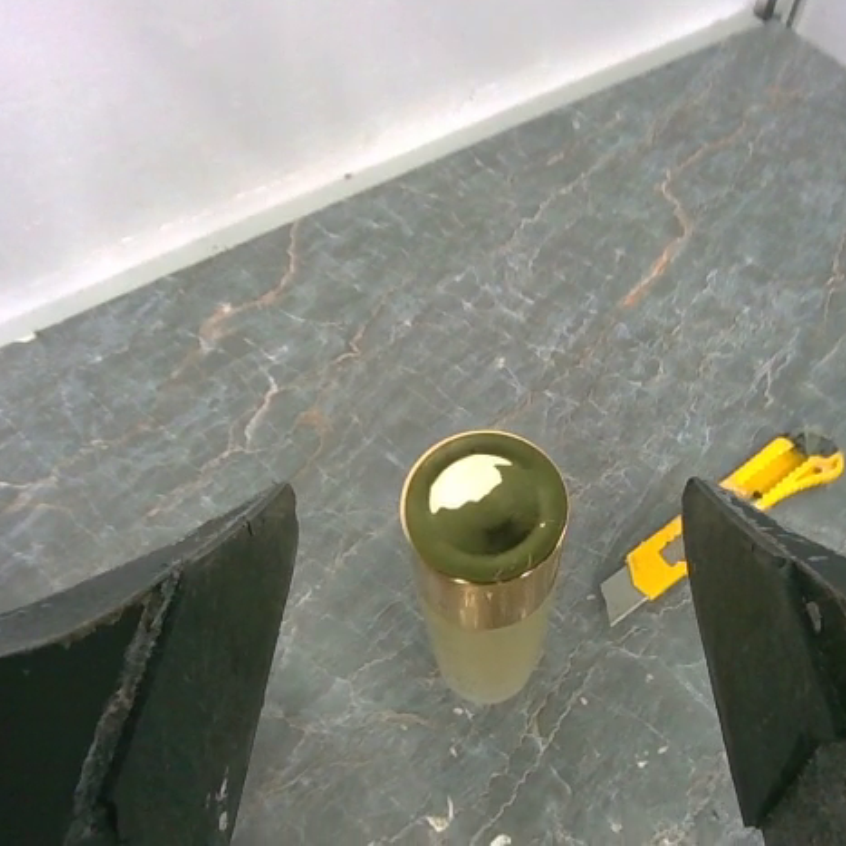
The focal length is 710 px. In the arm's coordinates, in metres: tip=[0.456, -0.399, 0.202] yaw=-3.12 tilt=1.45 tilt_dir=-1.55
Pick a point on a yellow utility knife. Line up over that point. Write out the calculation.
Yellow utility knife: pixel (805, 461)
Going straight down, the gripper lands at: (489, 542)
Offset right in the image ≈ 0.155 m
Offset up in the image ≈ 0.108 m
Image right, in the arm's axes = (cos(yaw), sin(yaw)) = (cos(-3.12), sin(-3.12)) = (-1.000, -0.022)
Image up, in the arm's axes = (-sin(yaw), cos(yaw)) = (0.022, -1.000)
Move = offset right × image right + offset up × image up = 0.155 × (-1.000, -0.022) + 0.108 × (0.022, -1.000) = (-0.153, -0.111) m
New position = tip + move = (0.456, -0.399) + (-0.153, -0.111) = (0.303, -0.510) m
Distance to move = √((-0.153)² + (-0.111)²) = 0.189 m
Lined up before the move (within 0.02 m)? 0.189 ≥ 0.02, so no
